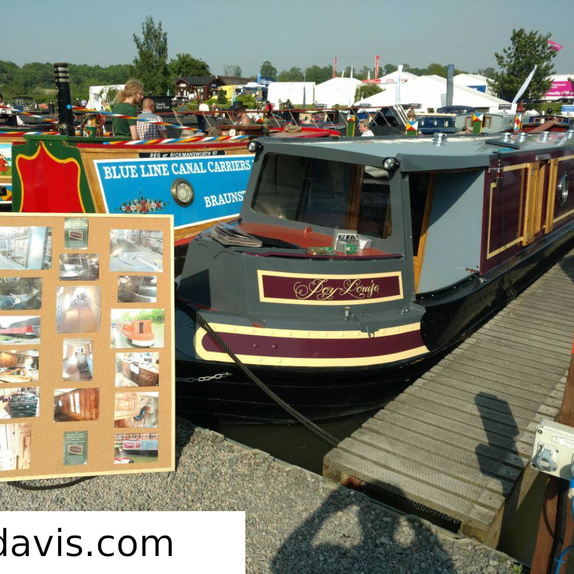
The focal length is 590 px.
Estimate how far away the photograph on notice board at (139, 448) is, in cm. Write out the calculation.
Endpoints: (113, 447), (158, 447)
True span: about 27.2 cm
Span in pixels = 158 - 113 = 45 px
Distance = focal length * true span / span in pixels = 590 * 27.2 / 45 = 356.6 cm
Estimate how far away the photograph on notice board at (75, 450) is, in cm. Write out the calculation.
Endpoints: (75, 431), (75, 465)
True span: about 20.2 cm
Span in pixels = 465 - 431 = 34 px
Distance = focal length * true span / span in pixels = 590 * 20.2 / 34 = 350.5 cm
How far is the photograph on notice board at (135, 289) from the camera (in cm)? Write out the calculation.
Endpoints: (117, 288), (156, 288)
True span: about 23.0 cm
Span in pixels = 156 - 117 = 39 px
Distance = focal length * true span / span in pixels = 590 * 23.0 / 39 = 347.9 cm
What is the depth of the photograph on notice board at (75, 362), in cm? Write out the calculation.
Endpoints: (77, 338), (77, 381)
True span: about 24.7 cm
Span in pixels = 381 - 338 = 43 px
Distance = focal length * true span / span in pixels = 590 * 24.7 / 43 = 338.9 cm
